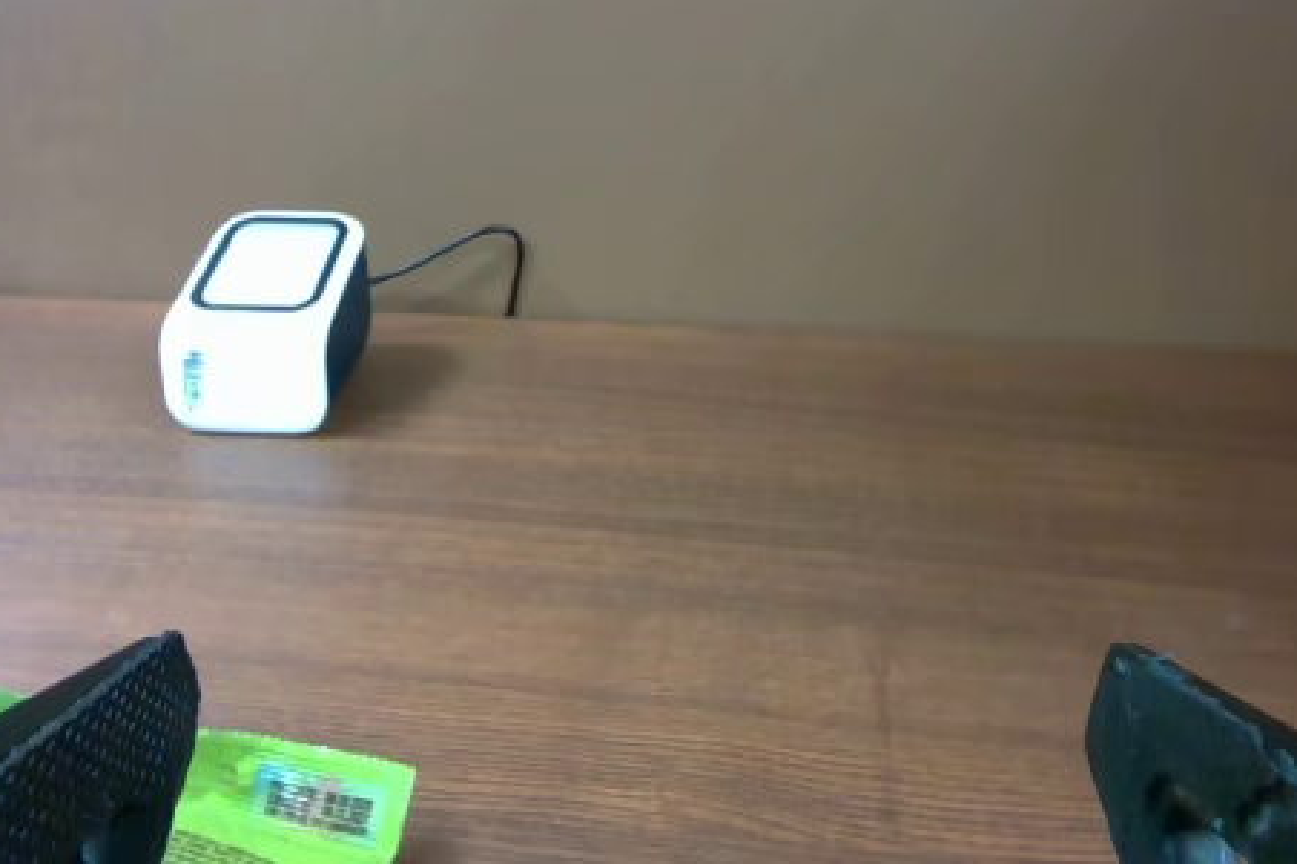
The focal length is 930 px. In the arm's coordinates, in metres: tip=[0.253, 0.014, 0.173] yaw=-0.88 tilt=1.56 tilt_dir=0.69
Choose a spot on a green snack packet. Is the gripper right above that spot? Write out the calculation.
Green snack packet: pixel (285, 802)
Going straight down, the gripper lands: below the image
Gap right in the image ≈ -0.100 m
Gap up in the image ≈ 0.114 m
Image right, in the arm's axes = (cos(yaw), sin(yaw)) = (cos(-0.88), sin(-0.88)) = (0.637, -0.771)
Image up, in the arm's axes = (-sin(yaw), cos(yaw)) = (0.771, 0.637)
Move = gap right · image right + gap up · image up = -0.100 · (0.637, -0.771) + 0.114 · (0.771, 0.637) = (0.024, 0.150) m
Goal = tip + move = (0.253, 0.014) + (0.024, 0.150) = (0.277, 0.164) m
Length of the move = √(0.024² + 0.150²) = 0.152 m
Lined up (within 0.02 m)? 0.152 ≥ 0.02, so no
